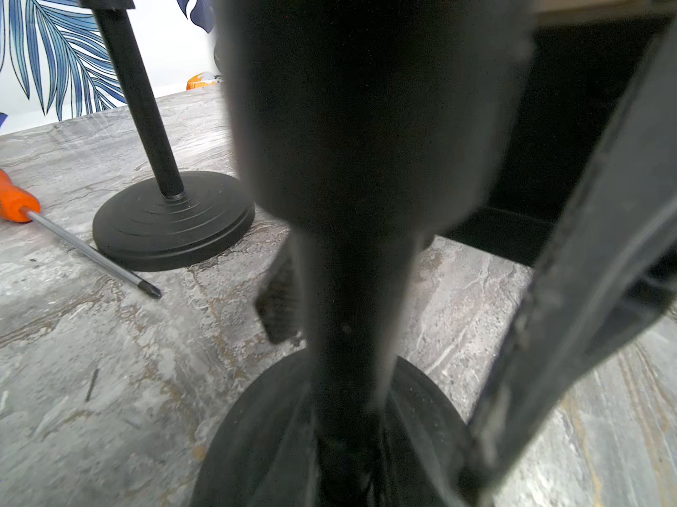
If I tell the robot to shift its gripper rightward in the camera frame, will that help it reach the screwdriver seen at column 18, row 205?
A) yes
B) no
B)
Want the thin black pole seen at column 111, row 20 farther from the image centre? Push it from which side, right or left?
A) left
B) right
B)
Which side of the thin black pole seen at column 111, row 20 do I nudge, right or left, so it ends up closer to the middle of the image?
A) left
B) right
A)
